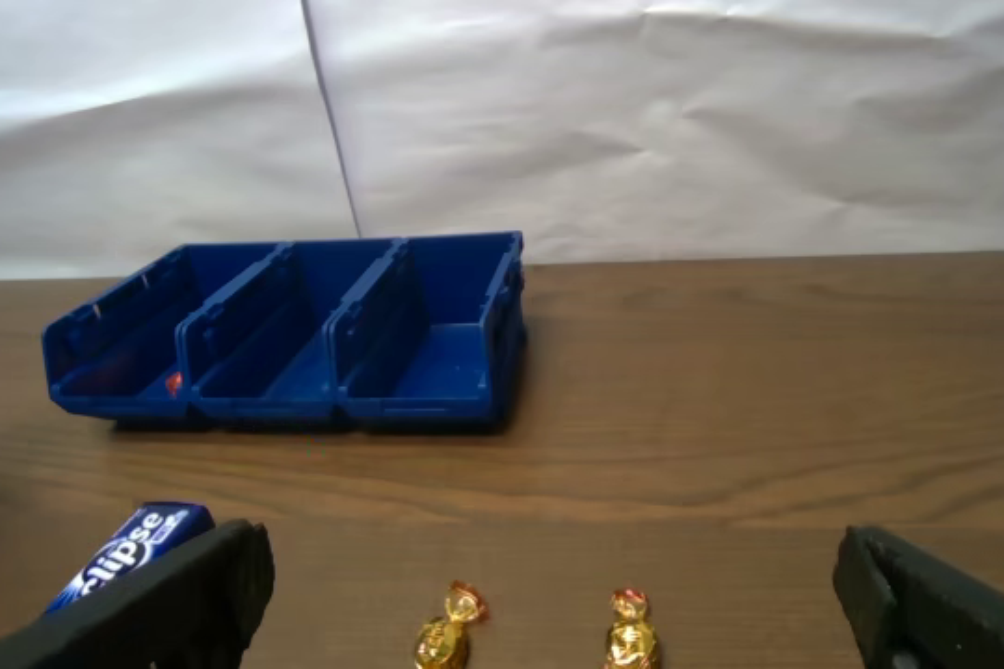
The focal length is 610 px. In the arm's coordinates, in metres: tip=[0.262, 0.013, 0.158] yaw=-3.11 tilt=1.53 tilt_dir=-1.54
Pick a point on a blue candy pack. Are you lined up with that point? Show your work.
Blue candy pack: at (164, 523)
Where the gripper would land if it went straight down: below the picture
Error right in the picture ~ -0.218 m
Error up in the picture ~ 0.146 m
Picture right, in the arm's axes = (cos(yaw), sin(yaw)) = (cos(-3.11), sin(-3.11)) = (-1.000, -0.032)
Picture up, in the arm's axes = (-sin(yaw), cos(yaw)) = (0.032, -1.000)
Move = error right * picture right + error up * picture up = -0.218 * (-1.000, -0.032) + 0.146 * (0.032, -1.000) = (0.223, -0.139) m
Goal = tip + move = (0.262, 0.013) + (0.223, -0.139) = (0.485, -0.126) m
Length of the move = sqrt(0.223**2 + (-0.139)**2) = 0.263 m
Lined up (within 0.02 m)? 0.263 >= 0.02, so no
